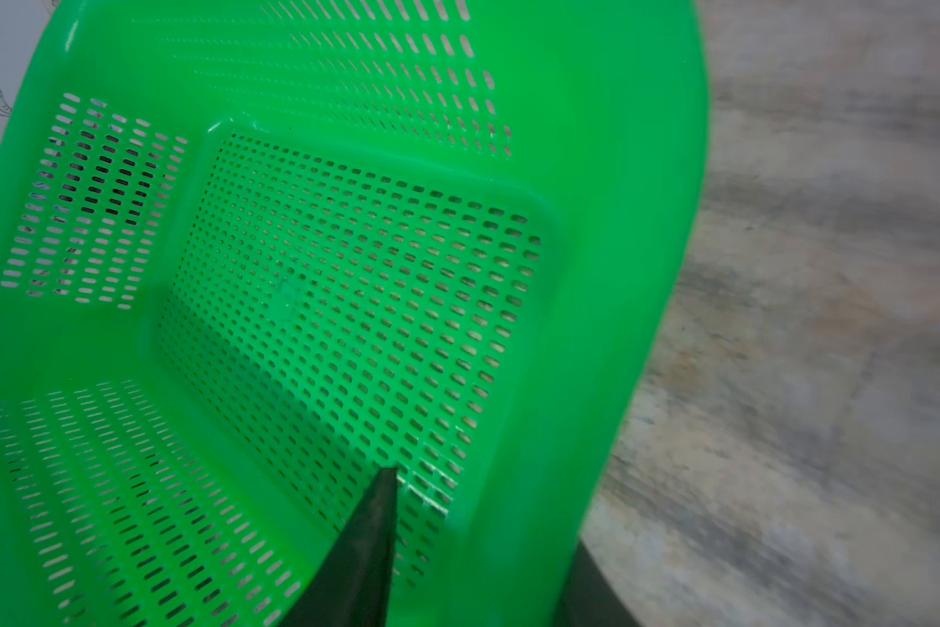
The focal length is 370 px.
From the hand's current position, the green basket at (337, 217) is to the left.
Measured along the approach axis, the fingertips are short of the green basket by 14.7cm.
